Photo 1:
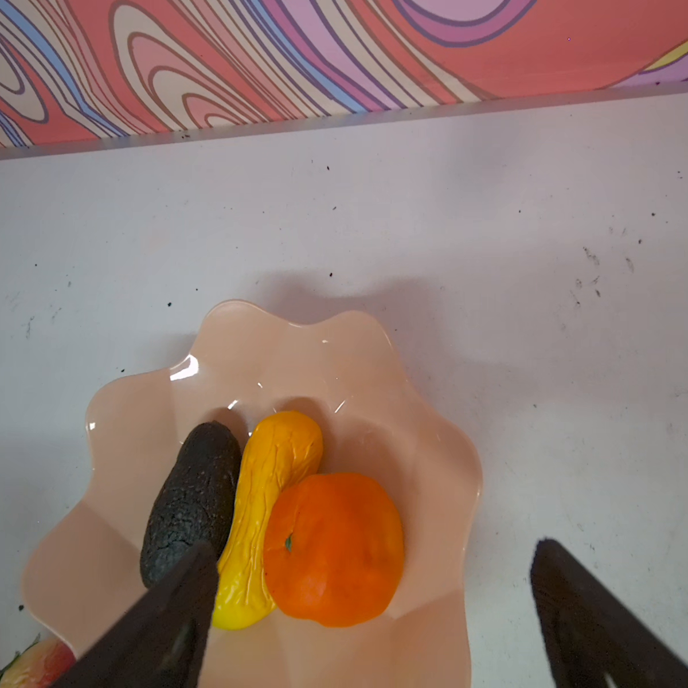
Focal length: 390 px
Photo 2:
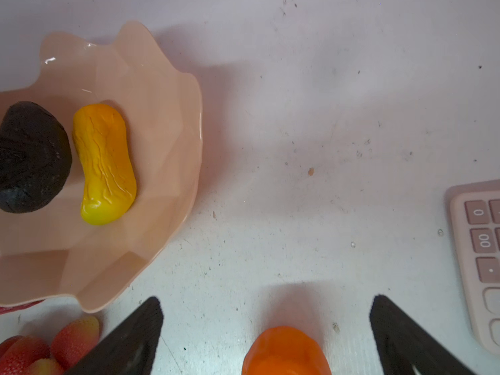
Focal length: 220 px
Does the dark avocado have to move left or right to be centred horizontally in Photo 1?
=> right
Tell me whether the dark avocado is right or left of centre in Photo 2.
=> left
